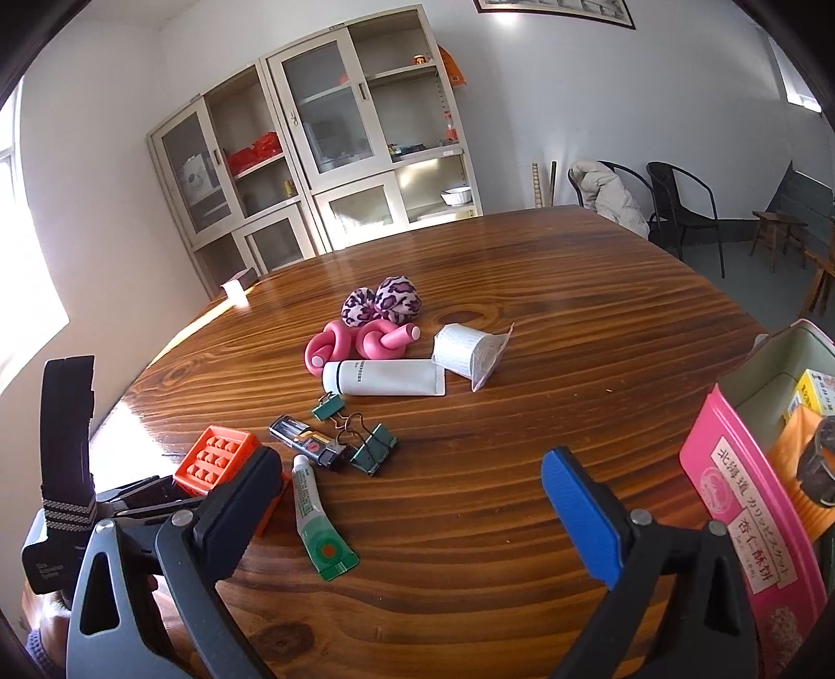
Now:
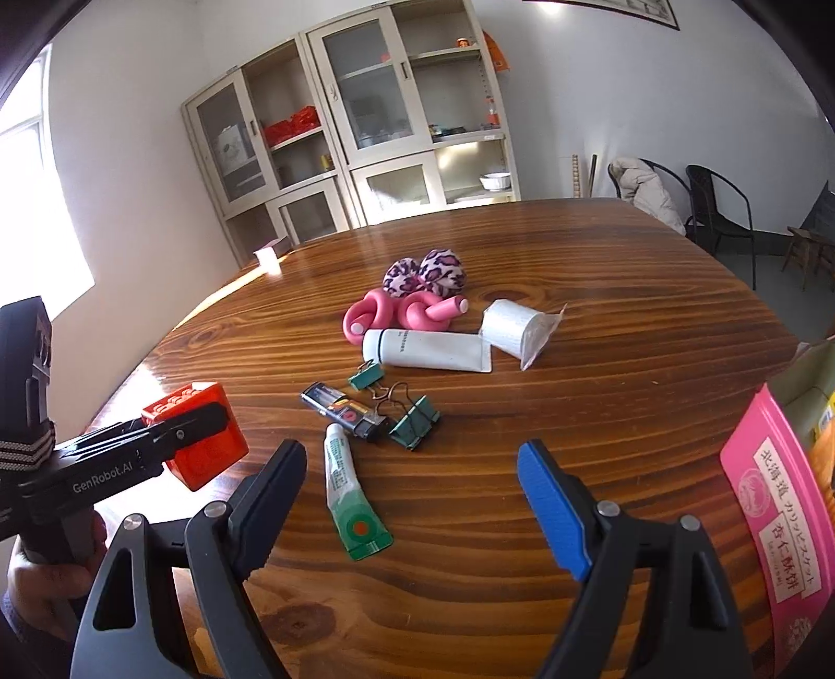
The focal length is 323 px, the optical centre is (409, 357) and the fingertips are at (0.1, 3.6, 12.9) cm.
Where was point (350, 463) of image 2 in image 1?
[315, 491]
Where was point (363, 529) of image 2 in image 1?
[331, 552]
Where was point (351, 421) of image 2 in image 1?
[315, 452]
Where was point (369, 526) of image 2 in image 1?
[336, 548]
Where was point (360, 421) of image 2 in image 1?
[323, 451]
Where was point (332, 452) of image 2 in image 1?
[298, 482]
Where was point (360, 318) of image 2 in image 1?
[320, 351]
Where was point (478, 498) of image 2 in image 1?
[435, 517]
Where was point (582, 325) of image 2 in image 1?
[536, 340]
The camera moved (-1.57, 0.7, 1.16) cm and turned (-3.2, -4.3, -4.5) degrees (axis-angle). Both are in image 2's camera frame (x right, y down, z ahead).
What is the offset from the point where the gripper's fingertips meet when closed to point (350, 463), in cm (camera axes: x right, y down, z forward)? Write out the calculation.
In image 1: (315, 491)
Lens distortion: too large to triangulate
Depth: about 17.5 cm
Right of the camera: about -3.4 cm
Down from the camera: about 6.0 cm
Offset = (right, down, depth) - fingertips = (-3.4, 6.0, 17.5) - (0.1, 3.6, 12.9) = (-3.5, 2.4, 4.6) cm
Between the fingers? no
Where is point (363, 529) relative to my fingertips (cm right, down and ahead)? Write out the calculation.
In image 1: (331, 552)
Lens distortion: too large to triangulate
Depth: about 14.8 cm
Right of the camera: about -2.4 cm
Down from the camera: about 8.9 cm
Offset = (right, down, depth) - fingertips = (-2.4, 8.9, 14.8) - (0.1, 3.6, 12.9) = (-2.5, 5.3, 1.9) cm
Between the fingers? no
